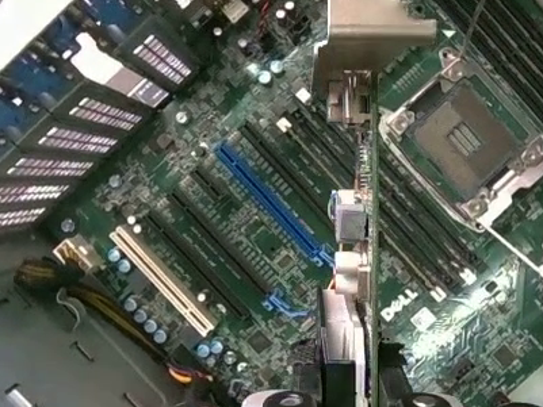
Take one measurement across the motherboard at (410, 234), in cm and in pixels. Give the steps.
Actual size ≈ 29.2 cm
Edges: (216, 40), (540, 364)
Apparent size = √((540 - 216)² + (364 - 40)²) = 458 px
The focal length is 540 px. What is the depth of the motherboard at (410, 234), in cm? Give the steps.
Distance = focal length × actual size / apparent size = 540 × 29.2 / 458 = 34.4 cm
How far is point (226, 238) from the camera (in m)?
0.335
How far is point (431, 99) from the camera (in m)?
0.333
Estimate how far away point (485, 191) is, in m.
0.335
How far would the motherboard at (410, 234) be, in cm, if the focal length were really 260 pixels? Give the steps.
Distance = focal length × actual size / apparent size = 260 × 29.2 / 458 = 16.6 cm
